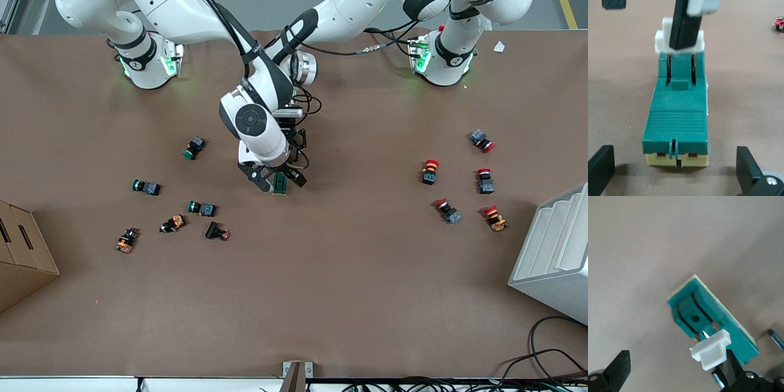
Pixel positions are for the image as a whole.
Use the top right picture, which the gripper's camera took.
the white lever @ (666, 37) L-R distance from jaws	Left 0.7 cm.
depth to the white lever @ (666, 37)	16.9 cm.
the white lever @ (666, 37) vertical offset from gripper line, end-effector frame	Up 9.7 cm.
